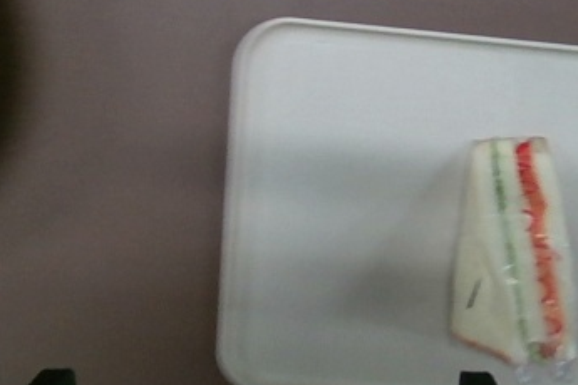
Q1. Width of the sandwich at column 518, row 250 please.
a) 15 cm
b) 8 cm
c) 4 cm
A1. b

Q2. Depth of the tray at column 335, row 211 from the viewer?
a) 209 cm
b) 96 cm
c) 20 cm
d) 44 cm
A2. d

